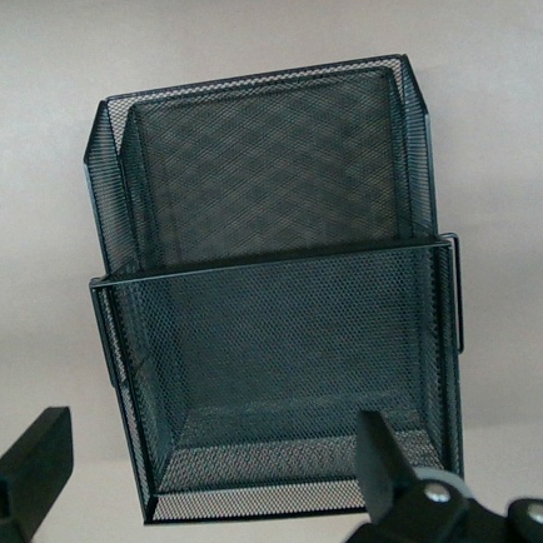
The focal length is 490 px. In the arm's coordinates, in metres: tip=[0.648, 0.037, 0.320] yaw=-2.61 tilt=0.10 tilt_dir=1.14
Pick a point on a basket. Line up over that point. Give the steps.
Basket: pixel (272, 170)
Where the gripper would land: (263, 250)
Error right in the image ≈ 0.008 m
Error up in the image ≈ 0.077 m
Image right, in the arm's axes = (cos(yaw), sin(yaw)) = (cos(-2.61), sin(-2.61)) = (-0.862, -0.507)
Image up, in the arm's axes = (-sin(yaw), cos(yaw)) = (0.507, -0.862)
Move = error right × image right + error up × image up = 0.008 × (-0.862, -0.507) + 0.077 × (0.507, -0.862) = (0.032, -0.070) m
Target = tip + move = (0.648, 0.037) + (0.032, -0.070) = (0.680, -0.033) m
Distance to move = √(0.032² + (-0.070)²) = 0.077 m
Lined up before moving (within 0.02 m)? 0.077 ≥ 0.02, so no
